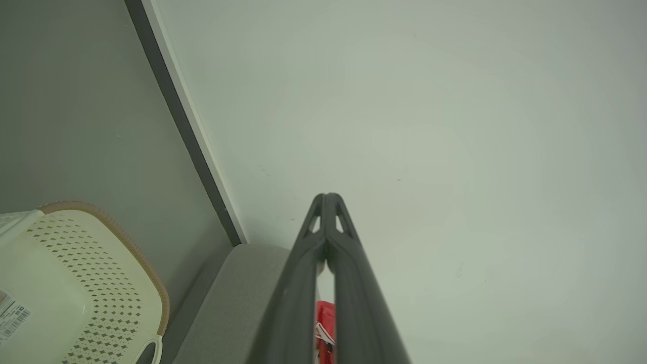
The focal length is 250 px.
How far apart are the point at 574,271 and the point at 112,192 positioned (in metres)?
1.291

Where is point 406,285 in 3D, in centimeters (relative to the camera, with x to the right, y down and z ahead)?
(29.7, 34.4, 89.9)

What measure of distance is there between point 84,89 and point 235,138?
313mm

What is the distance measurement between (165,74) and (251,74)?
207 millimetres

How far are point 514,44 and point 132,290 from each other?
892mm

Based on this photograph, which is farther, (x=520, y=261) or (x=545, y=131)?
(x=520, y=261)

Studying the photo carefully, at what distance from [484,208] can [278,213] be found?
0.616 meters

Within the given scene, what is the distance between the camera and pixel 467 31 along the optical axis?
0.494 metres

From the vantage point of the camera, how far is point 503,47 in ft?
1.655

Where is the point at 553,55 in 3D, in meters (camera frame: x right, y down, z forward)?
(0.493, -0.298, 0.501)

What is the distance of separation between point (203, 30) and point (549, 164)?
87.9 cm

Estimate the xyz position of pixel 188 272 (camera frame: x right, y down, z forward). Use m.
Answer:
(-0.400, 0.231, 0.694)

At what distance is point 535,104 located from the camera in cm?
55.7

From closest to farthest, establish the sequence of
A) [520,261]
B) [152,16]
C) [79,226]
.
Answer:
[79,226], [152,16], [520,261]

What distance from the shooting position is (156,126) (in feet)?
1.951

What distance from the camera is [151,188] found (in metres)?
0.582

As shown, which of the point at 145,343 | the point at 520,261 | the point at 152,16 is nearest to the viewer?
the point at 145,343

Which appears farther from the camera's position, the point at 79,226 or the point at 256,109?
the point at 256,109

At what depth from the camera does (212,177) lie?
0.716 m

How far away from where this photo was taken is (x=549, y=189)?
24.60 inches

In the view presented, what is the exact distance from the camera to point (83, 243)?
34.5cm

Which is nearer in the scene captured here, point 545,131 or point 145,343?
point 145,343

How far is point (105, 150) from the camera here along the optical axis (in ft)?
1.533
